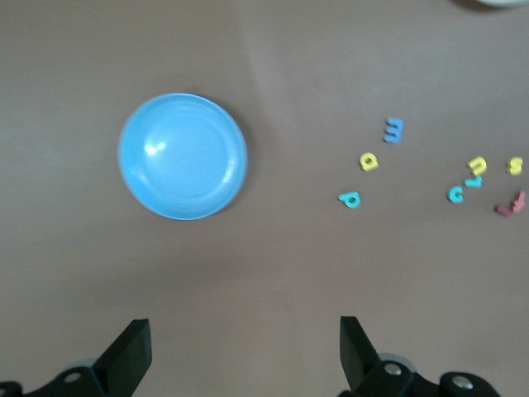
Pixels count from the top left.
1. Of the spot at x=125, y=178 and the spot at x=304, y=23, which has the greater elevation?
the spot at x=125, y=178
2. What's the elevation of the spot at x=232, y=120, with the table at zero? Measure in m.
0.026 metres
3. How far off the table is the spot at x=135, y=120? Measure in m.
0.021 metres
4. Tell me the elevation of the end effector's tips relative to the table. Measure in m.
0.379 metres
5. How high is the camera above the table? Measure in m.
0.529 metres
